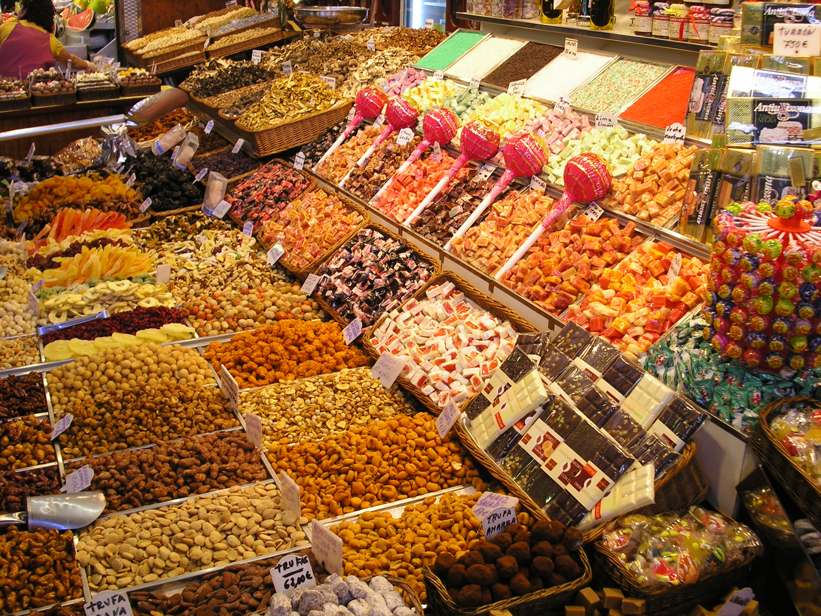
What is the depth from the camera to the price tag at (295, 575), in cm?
121.0
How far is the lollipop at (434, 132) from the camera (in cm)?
235.7
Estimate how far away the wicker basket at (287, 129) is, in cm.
293.0
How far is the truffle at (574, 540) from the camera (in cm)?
129.0
